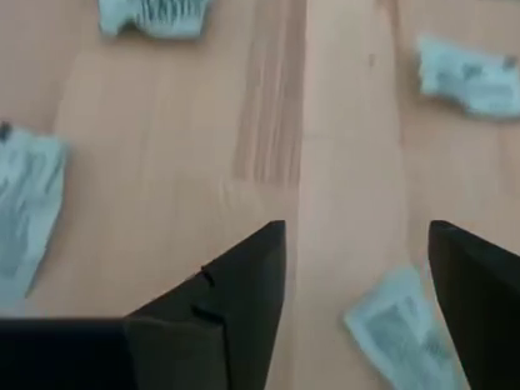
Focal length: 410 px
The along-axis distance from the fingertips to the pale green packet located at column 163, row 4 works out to 7.9 cm.
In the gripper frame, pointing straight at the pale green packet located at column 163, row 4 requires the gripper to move up.
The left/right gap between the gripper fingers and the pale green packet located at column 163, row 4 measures 7.2 cm to the left.
